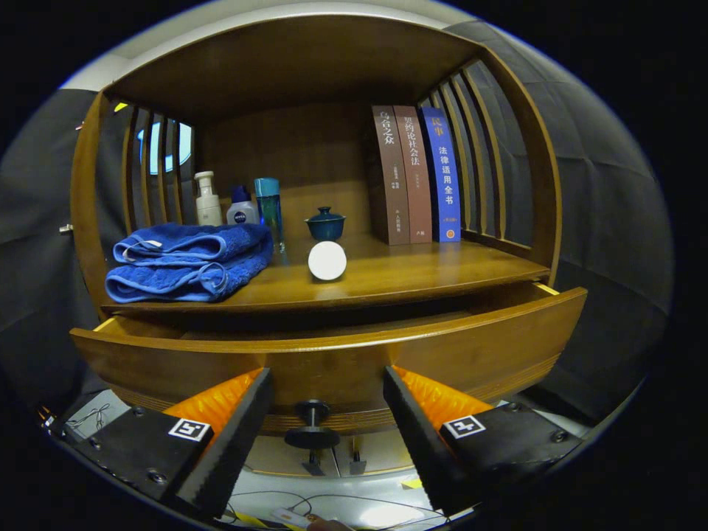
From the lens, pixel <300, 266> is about 28.6 centimetres away.
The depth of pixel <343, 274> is 24.3 centimetres.
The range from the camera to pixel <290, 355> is 12.3 centimetres.
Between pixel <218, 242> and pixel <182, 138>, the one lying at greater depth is pixel <182, 138>.
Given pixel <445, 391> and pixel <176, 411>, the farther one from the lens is pixel <445, 391>.
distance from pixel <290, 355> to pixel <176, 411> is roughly 7.3 centimetres
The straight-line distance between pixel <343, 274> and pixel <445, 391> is 16.7 centimetres.
